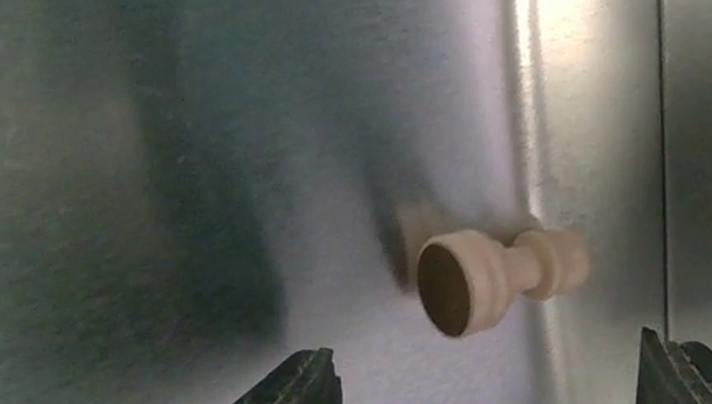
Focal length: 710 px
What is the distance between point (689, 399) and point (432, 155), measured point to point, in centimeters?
~5.3 cm
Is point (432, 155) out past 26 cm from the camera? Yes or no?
no
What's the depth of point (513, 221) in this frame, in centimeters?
~12.1 cm
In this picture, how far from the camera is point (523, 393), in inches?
~5.1 in
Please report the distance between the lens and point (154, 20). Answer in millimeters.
~96 mm
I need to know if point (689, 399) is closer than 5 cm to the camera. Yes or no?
no
